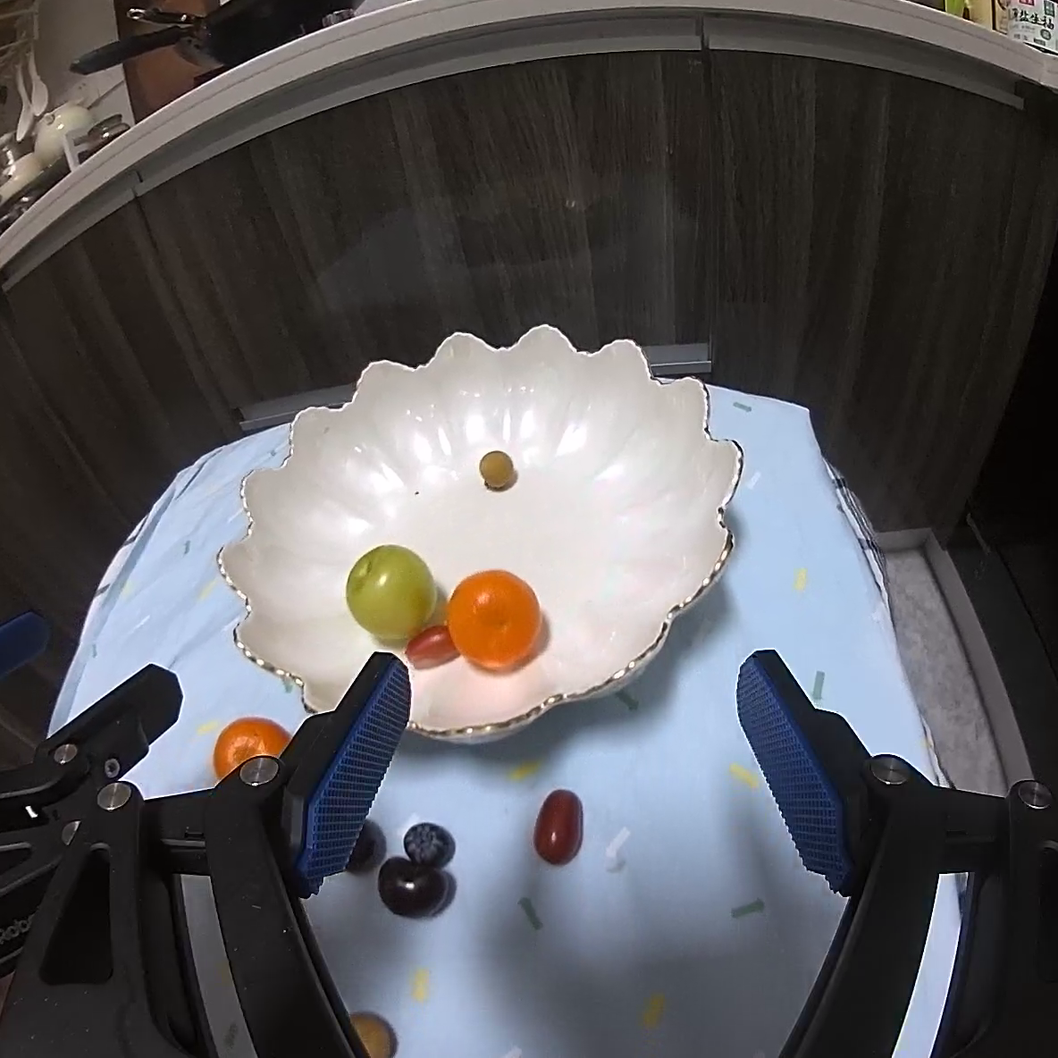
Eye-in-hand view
Question: Any idea how wide the green fruit at [388, 583] is? (in inches) Round it.
Answer: roughly 2 inches

Question: How about the small orange at [492, 616], does it exceed 1 inch across?
Answer: yes

Question: How do the small orange at [492, 616] and the small red oval fruit at [562, 813] compare, which is closer to the camera?
Answer: the small red oval fruit

